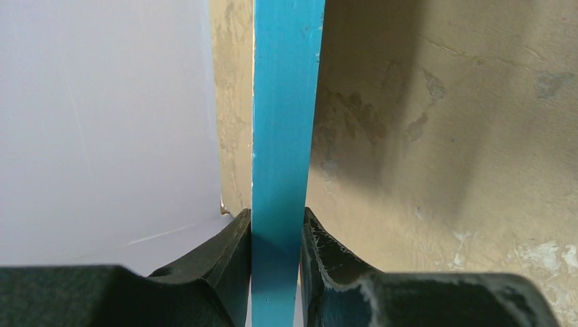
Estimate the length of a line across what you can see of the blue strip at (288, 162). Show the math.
Real size: about 1.9 cm
Endpoints: (253, 162), (308, 163)
Size in the image = sqrt((308 - 253)^2 + (163 - 162)^2) = 55 px
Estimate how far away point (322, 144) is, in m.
0.346
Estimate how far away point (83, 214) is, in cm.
54.8
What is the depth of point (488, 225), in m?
0.213
